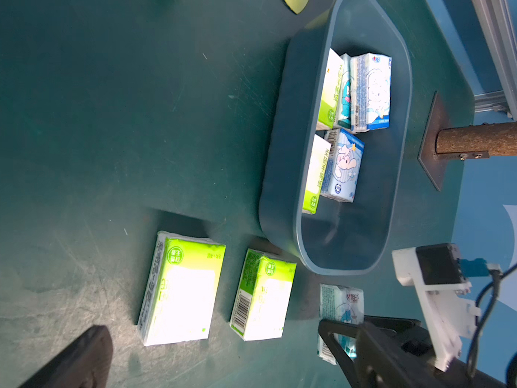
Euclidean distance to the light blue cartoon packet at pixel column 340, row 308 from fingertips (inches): 8.6
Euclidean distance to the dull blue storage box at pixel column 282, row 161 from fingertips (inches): 5.8
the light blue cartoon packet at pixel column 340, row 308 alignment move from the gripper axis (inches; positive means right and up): (4.5, -5.7)
